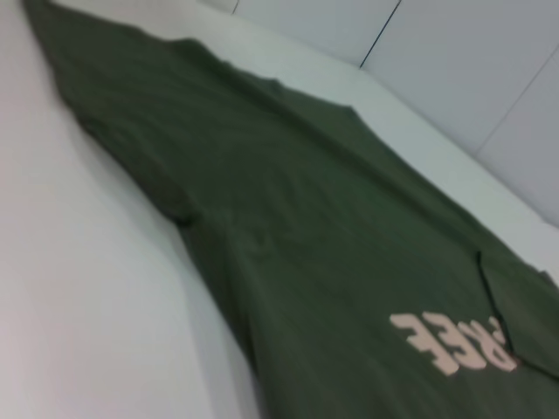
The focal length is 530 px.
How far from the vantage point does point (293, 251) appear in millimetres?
396

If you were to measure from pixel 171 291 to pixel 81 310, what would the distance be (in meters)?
0.054

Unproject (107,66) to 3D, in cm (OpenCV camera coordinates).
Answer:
(-15.9, -14.1, 51.5)

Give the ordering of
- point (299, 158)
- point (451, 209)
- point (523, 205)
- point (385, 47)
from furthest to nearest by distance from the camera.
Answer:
point (385, 47) > point (523, 205) > point (451, 209) > point (299, 158)

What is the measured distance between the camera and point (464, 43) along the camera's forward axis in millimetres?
1107

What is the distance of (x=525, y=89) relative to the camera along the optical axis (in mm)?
1002

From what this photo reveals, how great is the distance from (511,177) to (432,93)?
0.261 metres

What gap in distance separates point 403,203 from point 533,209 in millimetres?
477

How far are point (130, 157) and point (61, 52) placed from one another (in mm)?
182

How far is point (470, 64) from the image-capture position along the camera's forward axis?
1092 mm

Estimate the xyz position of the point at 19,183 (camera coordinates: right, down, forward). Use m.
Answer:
(-0.147, -0.017, 0.311)

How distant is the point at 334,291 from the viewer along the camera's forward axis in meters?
0.377

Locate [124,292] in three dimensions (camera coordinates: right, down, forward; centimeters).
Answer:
(-7.8, 4.2, 27.8)

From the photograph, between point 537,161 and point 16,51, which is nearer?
point 16,51

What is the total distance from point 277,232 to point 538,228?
61.9cm

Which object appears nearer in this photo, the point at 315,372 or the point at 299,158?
the point at 315,372

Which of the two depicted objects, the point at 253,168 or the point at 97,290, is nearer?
the point at 97,290

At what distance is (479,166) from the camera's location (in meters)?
1.047

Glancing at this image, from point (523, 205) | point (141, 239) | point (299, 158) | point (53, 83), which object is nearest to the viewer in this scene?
point (141, 239)

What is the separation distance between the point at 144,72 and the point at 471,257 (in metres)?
0.396

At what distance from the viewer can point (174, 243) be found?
1.101 ft

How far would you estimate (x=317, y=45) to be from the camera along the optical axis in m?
1.194

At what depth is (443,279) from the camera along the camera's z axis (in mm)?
490
